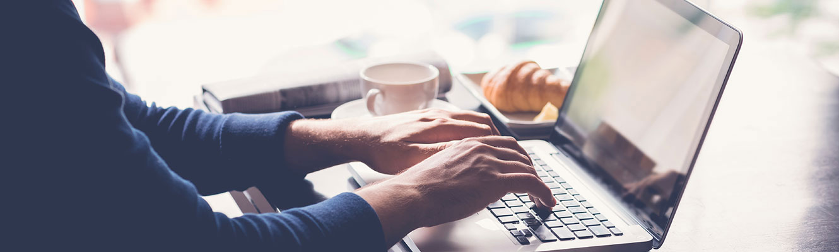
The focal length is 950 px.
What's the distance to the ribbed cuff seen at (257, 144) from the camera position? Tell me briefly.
Looks like 929 millimeters.
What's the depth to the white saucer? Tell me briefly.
Roughly 1054 millimeters from the viewpoint.
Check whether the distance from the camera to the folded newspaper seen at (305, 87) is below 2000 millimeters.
yes
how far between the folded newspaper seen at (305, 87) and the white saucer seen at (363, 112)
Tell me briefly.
It comes to 84 millimeters.
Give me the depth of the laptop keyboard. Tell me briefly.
That's 828 millimeters.
